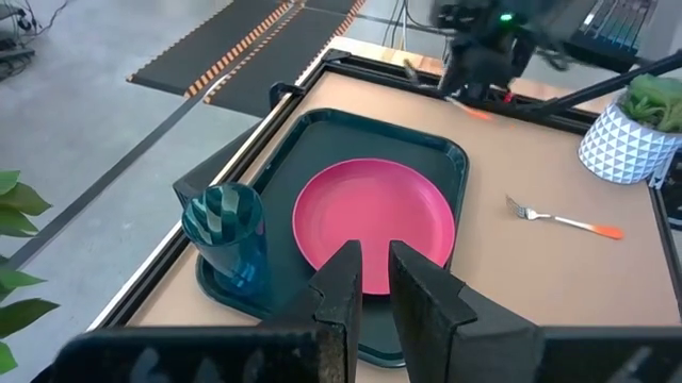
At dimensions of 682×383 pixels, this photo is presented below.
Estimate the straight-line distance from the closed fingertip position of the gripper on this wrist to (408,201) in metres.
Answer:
0.51

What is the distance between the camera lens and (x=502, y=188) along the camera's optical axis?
64.9 centimetres

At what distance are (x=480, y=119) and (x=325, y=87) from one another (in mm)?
373

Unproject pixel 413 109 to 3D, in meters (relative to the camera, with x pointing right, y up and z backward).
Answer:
(0.162, 0.201, -0.801)

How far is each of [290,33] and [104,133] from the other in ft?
5.38

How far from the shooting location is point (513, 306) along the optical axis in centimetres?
50.1

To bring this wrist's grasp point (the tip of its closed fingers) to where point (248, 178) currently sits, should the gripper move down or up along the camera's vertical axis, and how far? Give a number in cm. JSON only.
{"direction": "up", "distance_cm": 5.1}

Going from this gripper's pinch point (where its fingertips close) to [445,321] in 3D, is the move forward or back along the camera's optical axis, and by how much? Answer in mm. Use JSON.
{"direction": "back", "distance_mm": 47}

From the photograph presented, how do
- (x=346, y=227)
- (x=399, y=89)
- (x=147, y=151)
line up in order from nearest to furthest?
(x=346, y=227), (x=399, y=89), (x=147, y=151)

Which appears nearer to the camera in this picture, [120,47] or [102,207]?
[102,207]

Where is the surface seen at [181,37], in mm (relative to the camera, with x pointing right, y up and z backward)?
(-1339, 1302, -2819)

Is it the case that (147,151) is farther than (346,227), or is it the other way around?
(147,151)

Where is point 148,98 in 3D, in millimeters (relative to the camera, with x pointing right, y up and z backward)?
(-1306, 650, -2287)

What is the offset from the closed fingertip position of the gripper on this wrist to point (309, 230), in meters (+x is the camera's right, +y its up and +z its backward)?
(-0.065, -0.037, -0.442)

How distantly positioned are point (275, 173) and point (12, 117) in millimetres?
2449

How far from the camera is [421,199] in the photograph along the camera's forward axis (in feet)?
1.98

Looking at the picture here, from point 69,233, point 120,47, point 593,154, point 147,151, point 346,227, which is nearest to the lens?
point 346,227

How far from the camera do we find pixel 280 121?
743 mm

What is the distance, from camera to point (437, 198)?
1.921ft

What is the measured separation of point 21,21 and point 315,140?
11.316ft

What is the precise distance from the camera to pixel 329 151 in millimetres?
700

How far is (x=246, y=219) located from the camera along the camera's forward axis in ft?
1.39

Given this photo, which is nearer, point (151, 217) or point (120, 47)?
point (151, 217)

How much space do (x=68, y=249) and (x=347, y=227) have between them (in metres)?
1.61

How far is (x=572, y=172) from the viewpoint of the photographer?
683mm

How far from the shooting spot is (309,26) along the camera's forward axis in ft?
9.82

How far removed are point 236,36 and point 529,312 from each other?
3.03m
